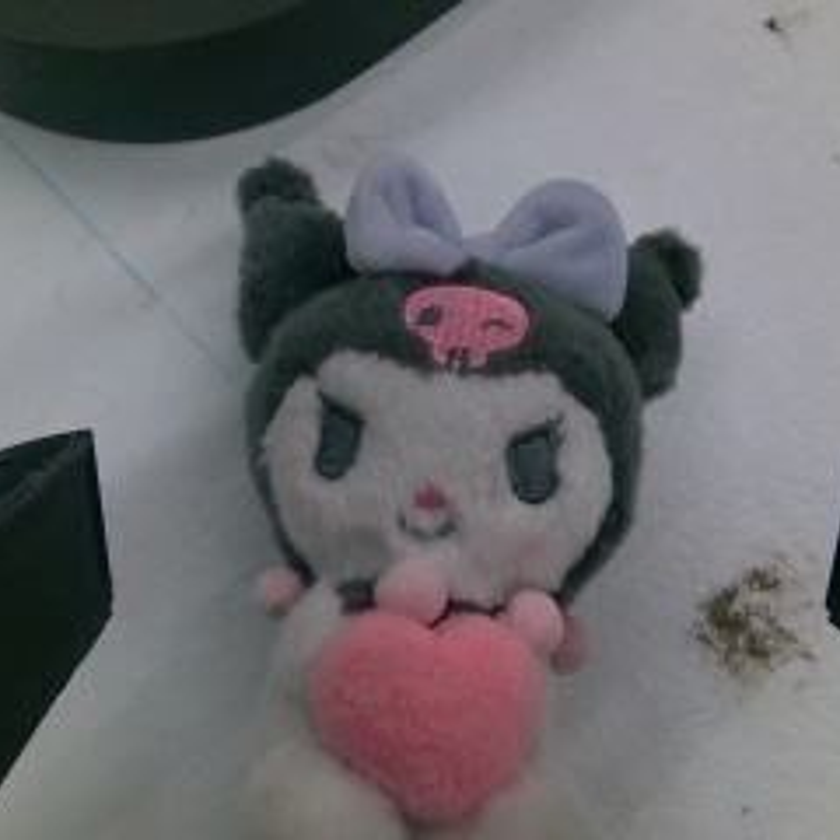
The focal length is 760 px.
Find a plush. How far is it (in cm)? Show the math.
Pixel: (467, 358)
Edge pixels: (264, 497), (635, 497)
Span in the image = 635 - 264 = 371 px
Physical span ≈ 5.8 cm
Distance = focal length · physical span / span in the image = 760 · 5.8 / 371 = 11.9 cm
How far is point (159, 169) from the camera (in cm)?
18.6
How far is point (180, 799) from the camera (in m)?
0.140
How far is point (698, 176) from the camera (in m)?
0.186
